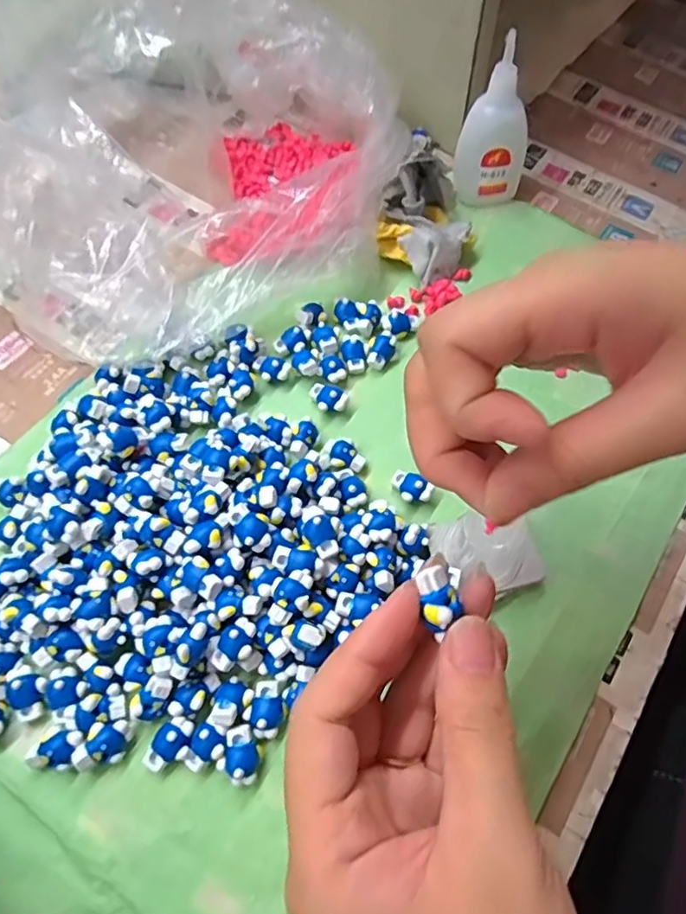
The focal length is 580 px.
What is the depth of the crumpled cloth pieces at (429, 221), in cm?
36.0
